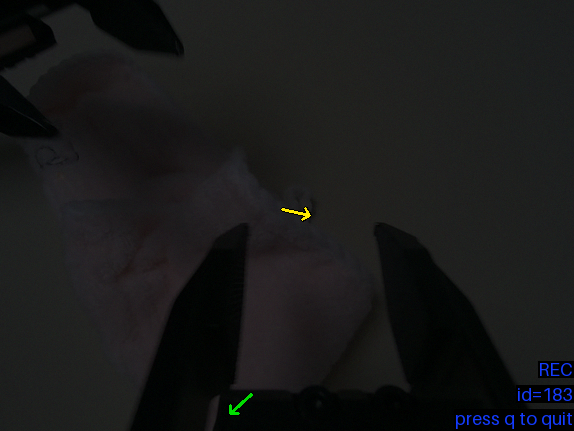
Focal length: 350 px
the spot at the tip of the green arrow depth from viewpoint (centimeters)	6.2
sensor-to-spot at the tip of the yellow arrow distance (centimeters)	22.2
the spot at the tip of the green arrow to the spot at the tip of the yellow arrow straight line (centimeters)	16.7
